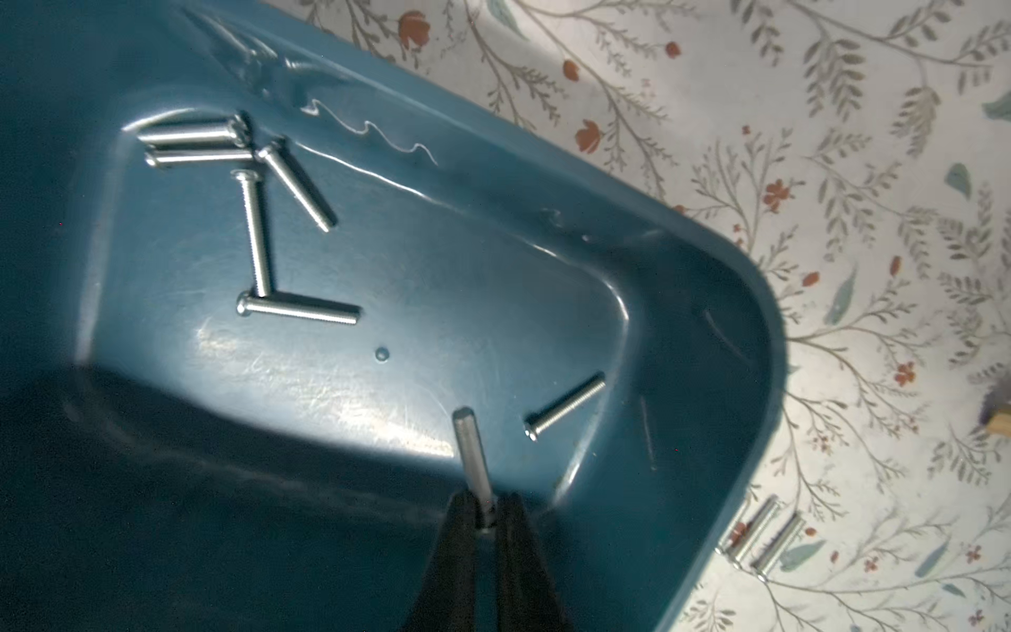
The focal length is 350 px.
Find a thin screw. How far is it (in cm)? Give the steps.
Pixel: (538, 424)
Edges: (526, 434), (602, 376)
Span in the image = sqrt((602 - 526)**2 + (434 - 376)**2) = 96 px
Physical span ~ 4.5 cm
Distance = focal length * physical span / span in the image = 350 * 4.5 / 96 = 16.4 cm
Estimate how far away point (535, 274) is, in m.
0.156
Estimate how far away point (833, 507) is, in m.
0.220
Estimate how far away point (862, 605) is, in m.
0.244
